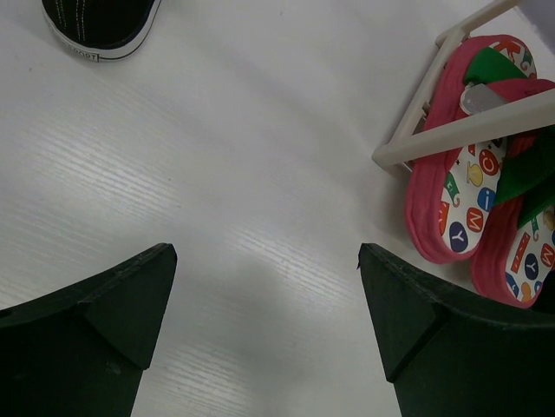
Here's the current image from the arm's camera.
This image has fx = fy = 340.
[INFO] the flip-flop near x=447, y=180 forward offset from the gripper tips along the tool axis: 124mm.
[INFO] the flip-flop near x=447, y=180 L/R of the fingertips: Right.
[INFO] axial distance tip to the black-white sneaker: 144mm.
[INFO] the black-white sneaker sideways correction: Left: 109mm.
